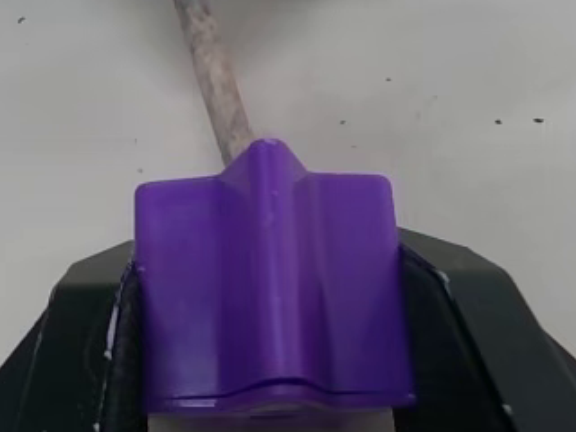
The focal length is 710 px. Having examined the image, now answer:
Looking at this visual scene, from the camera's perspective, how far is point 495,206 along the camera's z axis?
0.363 feet

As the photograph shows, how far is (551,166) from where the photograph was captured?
114 millimetres

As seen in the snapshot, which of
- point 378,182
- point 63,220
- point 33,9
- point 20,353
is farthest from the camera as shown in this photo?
point 33,9

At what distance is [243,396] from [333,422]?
0.03 m

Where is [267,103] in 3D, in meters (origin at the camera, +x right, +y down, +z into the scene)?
(-0.004, -0.019, 0.120)

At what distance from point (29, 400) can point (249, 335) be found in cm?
2.3

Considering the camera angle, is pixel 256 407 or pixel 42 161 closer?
pixel 256 407

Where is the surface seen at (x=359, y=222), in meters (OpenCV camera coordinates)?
(0.008, 0.001, 0.087)

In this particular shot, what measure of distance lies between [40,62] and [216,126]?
48 millimetres

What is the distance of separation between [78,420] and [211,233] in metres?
0.03

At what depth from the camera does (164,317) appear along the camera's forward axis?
80 mm

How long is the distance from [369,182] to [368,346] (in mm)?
21

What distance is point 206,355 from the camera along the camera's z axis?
0.08 metres

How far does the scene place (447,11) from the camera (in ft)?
0.42

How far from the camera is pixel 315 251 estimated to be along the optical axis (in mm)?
83

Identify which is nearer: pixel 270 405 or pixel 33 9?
pixel 270 405

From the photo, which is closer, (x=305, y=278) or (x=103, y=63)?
(x=305, y=278)

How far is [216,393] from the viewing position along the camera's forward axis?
7.6 cm

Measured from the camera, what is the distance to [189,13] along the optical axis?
0.325 feet

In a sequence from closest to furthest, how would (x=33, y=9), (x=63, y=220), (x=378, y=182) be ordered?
1. (x=378, y=182)
2. (x=63, y=220)
3. (x=33, y=9)

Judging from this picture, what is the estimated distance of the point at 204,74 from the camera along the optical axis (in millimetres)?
98

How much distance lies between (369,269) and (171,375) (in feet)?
0.09

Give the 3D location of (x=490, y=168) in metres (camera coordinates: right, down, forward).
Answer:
(0.031, -0.007, 0.114)
